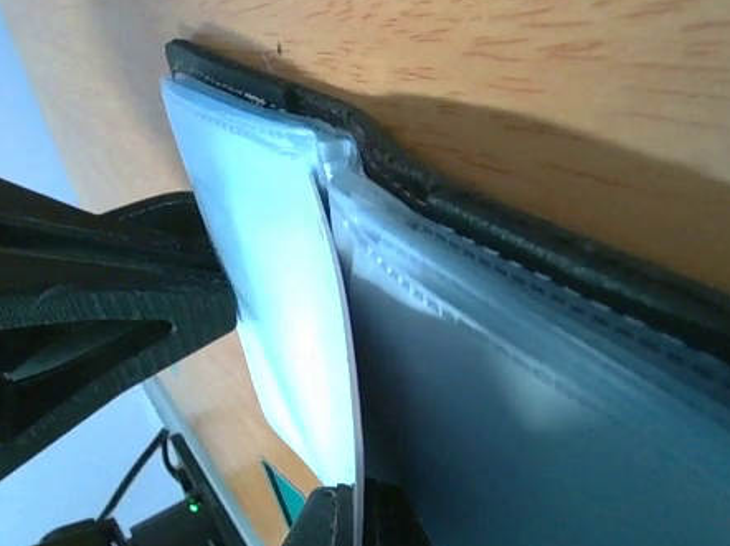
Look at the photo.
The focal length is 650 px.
Operator: From this vantage point, how far off is the surface at [7, 400] (centimeters)?
Robot: 15.0 centimetres
Operator: Where along the depth axis is the surface at [413, 86], counting from the camera (centimeters)?
Robot: 7.3 centimetres
Operator: Could you work out the distance between the surface at [141, 63] and the surface at [413, 86] (centimeters)?
Robot: 13.4 centimetres
Operator: How much distance separates the camera from the surface at [141, 63] (centimeters)?
Robot: 18.2 centimetres
